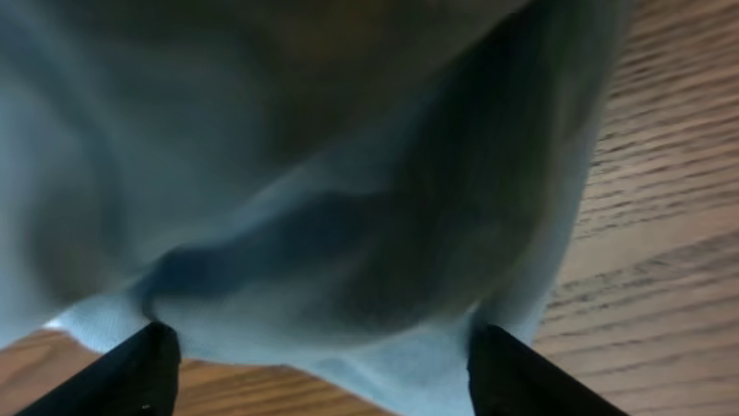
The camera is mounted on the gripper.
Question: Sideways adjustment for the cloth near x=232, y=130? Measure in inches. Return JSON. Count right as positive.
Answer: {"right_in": -0.8}

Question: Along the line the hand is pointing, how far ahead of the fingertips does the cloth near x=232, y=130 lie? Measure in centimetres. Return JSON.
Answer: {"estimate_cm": 2.7}

